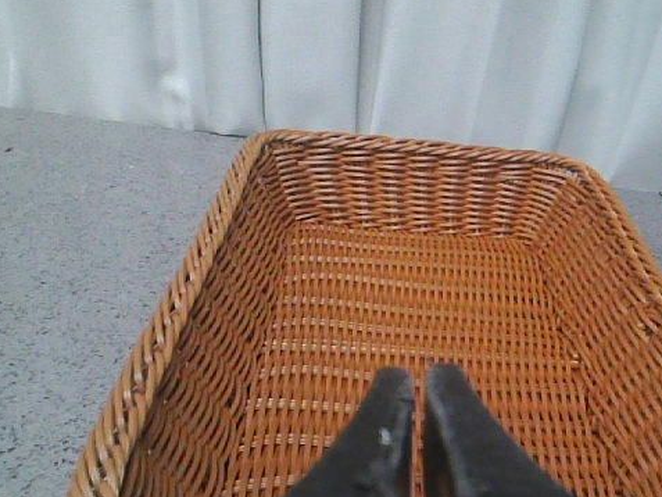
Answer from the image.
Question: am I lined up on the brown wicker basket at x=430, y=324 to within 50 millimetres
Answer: No.

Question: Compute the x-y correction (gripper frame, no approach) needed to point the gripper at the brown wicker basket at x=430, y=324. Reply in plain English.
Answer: You'd move 12 millimetres right and 103 millimetres down.

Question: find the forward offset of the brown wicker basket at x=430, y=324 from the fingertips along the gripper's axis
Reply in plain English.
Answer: 255 millimetres more.

